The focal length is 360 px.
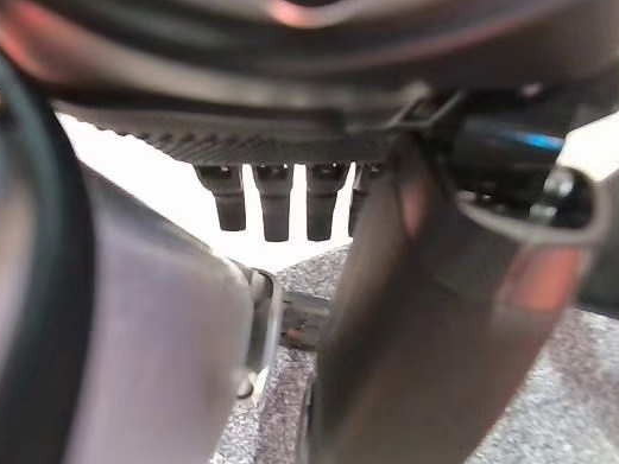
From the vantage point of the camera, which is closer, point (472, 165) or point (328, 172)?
point (472, 165)

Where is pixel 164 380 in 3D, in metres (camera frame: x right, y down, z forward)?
(-0.038, 0.039, 0.091)

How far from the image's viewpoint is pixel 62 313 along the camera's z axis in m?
0.063

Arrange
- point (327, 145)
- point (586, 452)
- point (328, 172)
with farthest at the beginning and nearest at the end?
point (586, 452)
point (328, 172)
point (327, 145)

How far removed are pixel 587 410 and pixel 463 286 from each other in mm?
558

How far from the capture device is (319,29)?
0.177 feet

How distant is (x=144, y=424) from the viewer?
0.300 feet

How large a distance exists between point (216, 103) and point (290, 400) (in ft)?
1.521

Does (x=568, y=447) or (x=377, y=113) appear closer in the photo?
(x=377, y=113)

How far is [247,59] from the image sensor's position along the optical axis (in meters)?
0.057

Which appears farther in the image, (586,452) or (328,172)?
(586,452)

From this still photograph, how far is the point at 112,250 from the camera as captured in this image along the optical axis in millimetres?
72

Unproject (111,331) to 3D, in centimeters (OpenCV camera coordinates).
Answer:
(-4.1, 2.1, 7.3)

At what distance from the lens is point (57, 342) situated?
62 millimetres

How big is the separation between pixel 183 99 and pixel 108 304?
4.4cm

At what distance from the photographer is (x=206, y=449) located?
4.63 inches

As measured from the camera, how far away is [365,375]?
3.13 inches

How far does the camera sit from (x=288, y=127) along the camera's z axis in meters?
0.069

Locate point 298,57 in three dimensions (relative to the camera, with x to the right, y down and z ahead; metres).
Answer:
(-0.002, -0.027, 0.057)

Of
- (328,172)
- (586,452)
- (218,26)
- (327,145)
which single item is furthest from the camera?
(586,452)

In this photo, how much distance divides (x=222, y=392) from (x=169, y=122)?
0.098m

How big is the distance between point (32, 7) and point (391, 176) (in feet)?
0.206

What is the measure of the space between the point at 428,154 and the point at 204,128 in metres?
0.043
